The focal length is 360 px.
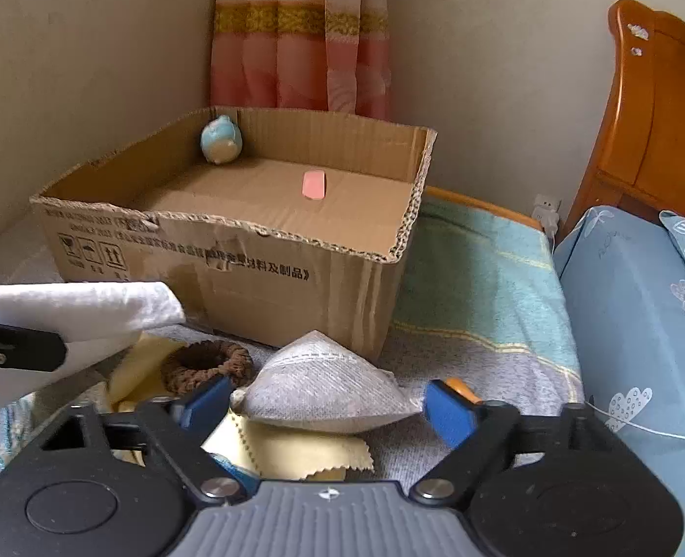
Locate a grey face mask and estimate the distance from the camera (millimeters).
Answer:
[322, 378], 154 millimeters

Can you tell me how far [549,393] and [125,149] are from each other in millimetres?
376

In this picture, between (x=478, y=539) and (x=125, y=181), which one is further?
(x=125, y=181)

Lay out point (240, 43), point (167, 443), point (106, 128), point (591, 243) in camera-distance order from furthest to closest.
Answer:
point (591, 243), point (240, 43), point (106, 128), point (167, 443)

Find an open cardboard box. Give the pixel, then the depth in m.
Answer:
(243, 275), 0.170 m

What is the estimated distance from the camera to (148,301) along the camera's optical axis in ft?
0.514

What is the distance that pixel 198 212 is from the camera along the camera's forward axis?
0.916ft

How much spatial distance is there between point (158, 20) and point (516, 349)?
0.679 meters

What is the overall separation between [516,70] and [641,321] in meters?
0.731

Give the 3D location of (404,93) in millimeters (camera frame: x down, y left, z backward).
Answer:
(-535, -182, -944)

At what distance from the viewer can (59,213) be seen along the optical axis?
7.11 inches

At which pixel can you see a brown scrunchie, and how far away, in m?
(207, 361), 0.182 m

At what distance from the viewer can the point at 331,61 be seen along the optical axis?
59.9 centimetres

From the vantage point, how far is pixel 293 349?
0.170 meters

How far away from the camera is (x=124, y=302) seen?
14.8cm

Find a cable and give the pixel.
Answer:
(667, 432)

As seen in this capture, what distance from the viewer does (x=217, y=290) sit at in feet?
0.598

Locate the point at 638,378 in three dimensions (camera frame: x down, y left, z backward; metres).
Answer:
(0.156, -0.498, -0.440)

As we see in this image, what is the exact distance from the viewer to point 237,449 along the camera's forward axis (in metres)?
0.143

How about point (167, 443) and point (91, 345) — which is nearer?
point (167, 443)

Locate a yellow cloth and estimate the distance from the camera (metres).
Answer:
(292, 452), 0.141 metres

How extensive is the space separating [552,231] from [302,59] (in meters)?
0.869
